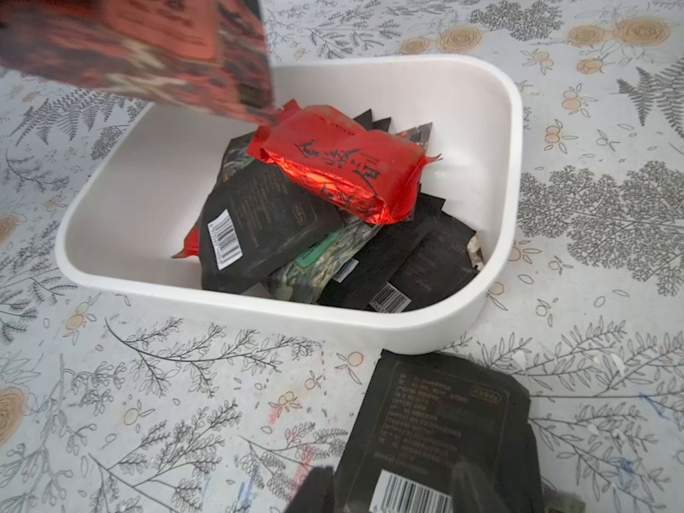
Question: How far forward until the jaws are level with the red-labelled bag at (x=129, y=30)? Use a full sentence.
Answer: The gripper's remaining advance to be level with the red-labelled bag at (x=129, y=30) is 0.081 m.

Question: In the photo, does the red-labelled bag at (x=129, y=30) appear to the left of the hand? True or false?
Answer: True.

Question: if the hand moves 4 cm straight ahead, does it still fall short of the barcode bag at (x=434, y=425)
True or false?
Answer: True.

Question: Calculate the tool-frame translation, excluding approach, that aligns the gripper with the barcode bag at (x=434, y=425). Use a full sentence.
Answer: The alignment correction needed for the barcode bag at (x=434, y=425) in the gripper's frame is 0.018 m to the right and 0.046 m down.

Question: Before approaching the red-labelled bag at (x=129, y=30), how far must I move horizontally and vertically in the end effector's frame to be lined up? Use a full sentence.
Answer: To center the red-labelled bag at (x=129, y=30) on the tool axis, the gripper moves 0.090 m to the left and 0.102 m up.

